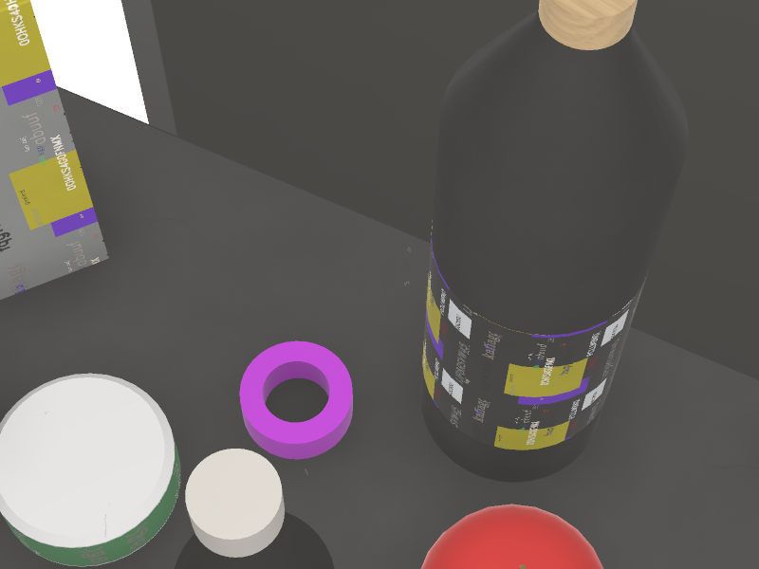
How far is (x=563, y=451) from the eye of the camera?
698 millimetres

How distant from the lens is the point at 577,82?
48.3cm

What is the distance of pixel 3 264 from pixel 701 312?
572 millimetres

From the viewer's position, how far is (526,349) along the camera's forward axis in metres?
0.594

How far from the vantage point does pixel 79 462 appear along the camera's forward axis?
684 mm

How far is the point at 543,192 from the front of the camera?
0.507 m

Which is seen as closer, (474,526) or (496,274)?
(496,274)

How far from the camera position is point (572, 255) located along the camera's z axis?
528mm

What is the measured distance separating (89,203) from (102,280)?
0.185ft

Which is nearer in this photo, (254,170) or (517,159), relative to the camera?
(517,159)

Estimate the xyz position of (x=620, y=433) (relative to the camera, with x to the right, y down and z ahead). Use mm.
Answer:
(116, 72, 730)

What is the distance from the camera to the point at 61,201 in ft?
2.346

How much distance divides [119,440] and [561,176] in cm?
28.0

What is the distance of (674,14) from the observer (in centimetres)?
87.2

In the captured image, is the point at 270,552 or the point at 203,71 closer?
the point at 270,552

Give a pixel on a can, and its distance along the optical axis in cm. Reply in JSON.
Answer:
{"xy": [87, 469], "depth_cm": 68.2}

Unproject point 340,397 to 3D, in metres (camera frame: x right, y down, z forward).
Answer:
(-0.019, 0.054, 0.717)

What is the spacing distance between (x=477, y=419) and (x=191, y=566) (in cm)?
18.1
